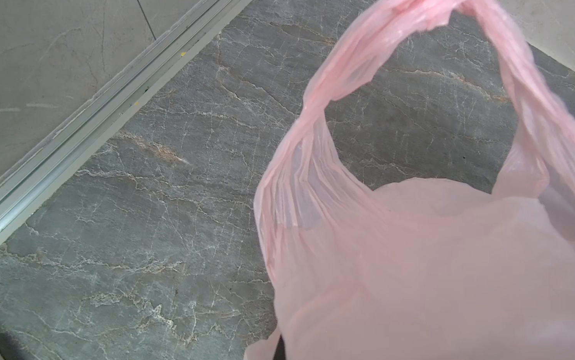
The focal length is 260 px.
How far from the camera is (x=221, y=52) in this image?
28.4 cm

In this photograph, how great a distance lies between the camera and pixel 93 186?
0.230 m

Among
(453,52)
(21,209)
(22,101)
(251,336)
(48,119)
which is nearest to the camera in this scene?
(251,336)

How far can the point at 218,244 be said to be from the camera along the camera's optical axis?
22.1 cm

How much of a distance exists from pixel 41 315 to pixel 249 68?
0.258 meters

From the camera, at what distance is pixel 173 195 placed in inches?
9.12

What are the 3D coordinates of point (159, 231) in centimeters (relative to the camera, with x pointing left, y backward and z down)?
(10.5, -22.1, 4.0)

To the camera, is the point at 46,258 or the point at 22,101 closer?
the point at 46,258

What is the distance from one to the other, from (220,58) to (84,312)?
0.240 meters

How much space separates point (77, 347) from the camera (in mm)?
192

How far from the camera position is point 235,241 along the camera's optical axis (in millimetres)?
222

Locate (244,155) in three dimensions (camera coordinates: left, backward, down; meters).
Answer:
(0.039, -0.248, -0.021)

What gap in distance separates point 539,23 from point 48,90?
0.580 m

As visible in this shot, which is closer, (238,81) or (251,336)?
(251,336)

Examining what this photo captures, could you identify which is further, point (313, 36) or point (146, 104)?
point (313, 36)

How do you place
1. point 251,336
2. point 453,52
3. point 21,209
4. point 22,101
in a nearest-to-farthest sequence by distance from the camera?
point 251,336, point 21,209, point 22,101, point 453,52

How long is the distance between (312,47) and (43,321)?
32.6cm

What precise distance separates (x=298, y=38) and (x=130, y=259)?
0.265m

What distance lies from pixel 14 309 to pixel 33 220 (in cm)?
6.1

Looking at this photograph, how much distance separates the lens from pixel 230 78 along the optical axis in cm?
27.5

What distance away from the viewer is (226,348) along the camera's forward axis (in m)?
0.197

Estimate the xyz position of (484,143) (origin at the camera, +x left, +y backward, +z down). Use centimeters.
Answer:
(-21.6, -27.3, -3.7)

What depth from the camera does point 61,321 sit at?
0.197 metres
